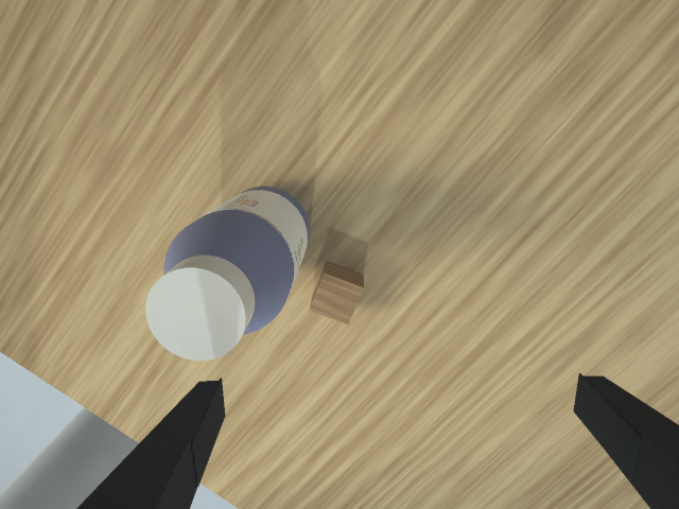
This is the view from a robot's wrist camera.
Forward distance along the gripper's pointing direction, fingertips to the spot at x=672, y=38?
0.116m
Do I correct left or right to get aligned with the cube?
left
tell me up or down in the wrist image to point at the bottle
up
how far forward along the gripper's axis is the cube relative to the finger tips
0.100m
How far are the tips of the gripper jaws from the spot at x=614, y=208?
0.174m
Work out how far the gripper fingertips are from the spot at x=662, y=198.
0.191m
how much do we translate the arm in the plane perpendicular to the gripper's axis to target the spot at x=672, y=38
right by 0.138m, up by 0.113m
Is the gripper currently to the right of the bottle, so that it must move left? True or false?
true
